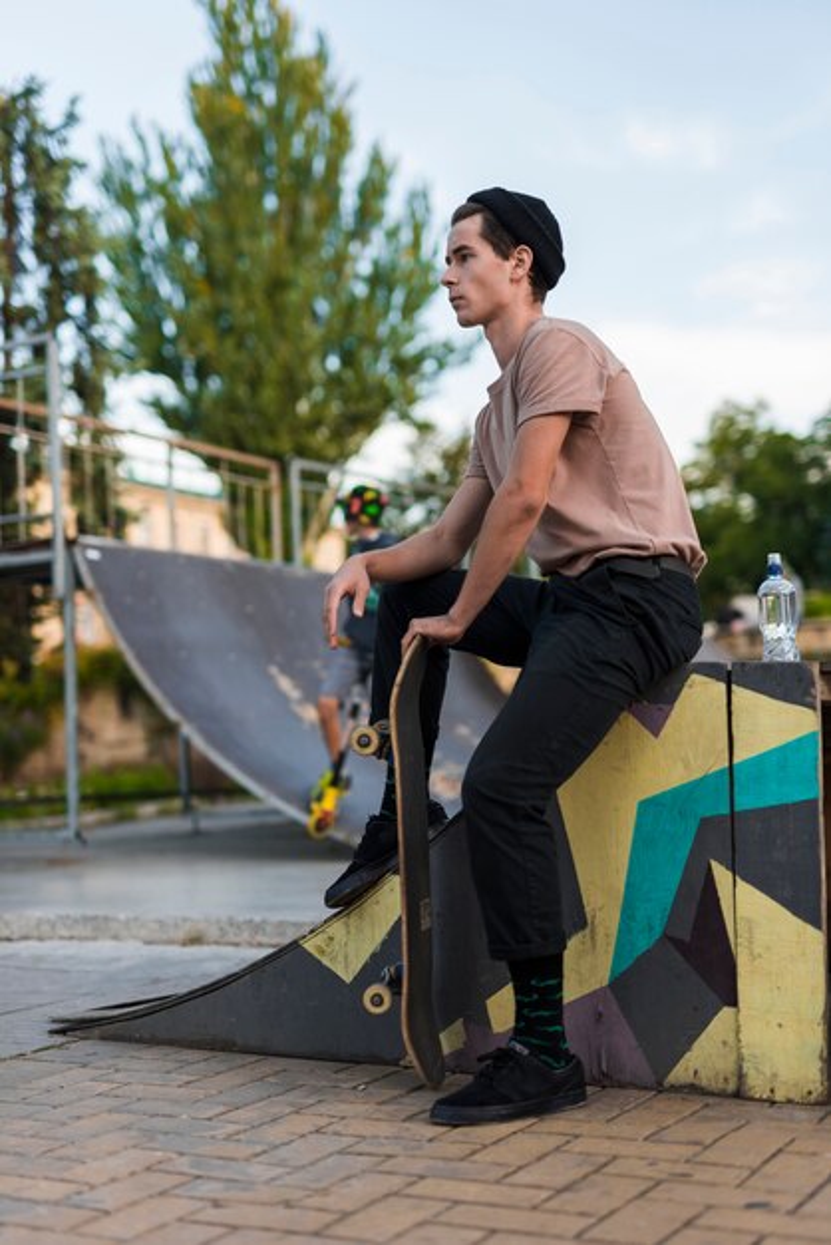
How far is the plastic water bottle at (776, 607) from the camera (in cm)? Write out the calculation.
Edge pixels: (775, 552), (780, 662)
True size ≈ 29.4 cm
Apparent size = √((780 - 775)² + (662 - 552)²) = 110 px
Focal length ≈ 1610 px
Depth = focal length × true size / apparent size = 1610 × 29.4 / 110 = 430.3 cm
